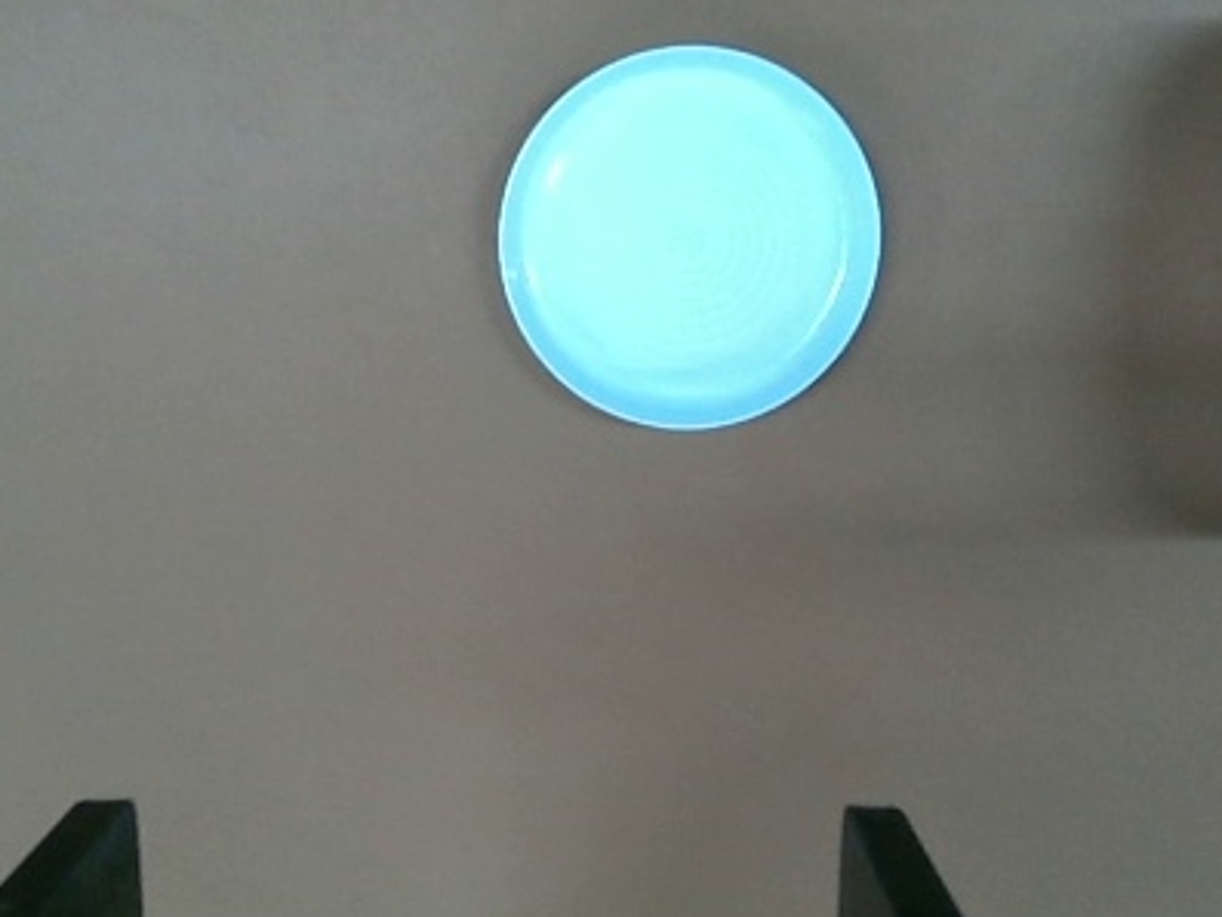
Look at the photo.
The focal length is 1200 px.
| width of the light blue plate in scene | 7.3 in. |
